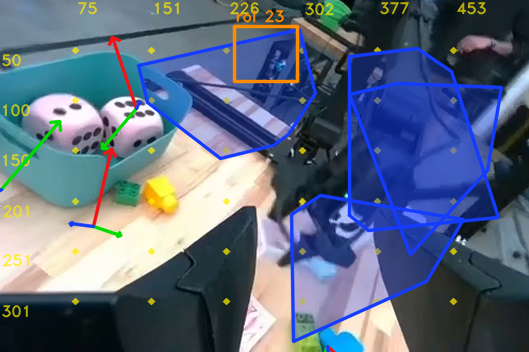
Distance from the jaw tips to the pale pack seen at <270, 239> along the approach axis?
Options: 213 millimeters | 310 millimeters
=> 310 millimeters
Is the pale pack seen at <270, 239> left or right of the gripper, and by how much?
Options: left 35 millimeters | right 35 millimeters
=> left 35 millimeters
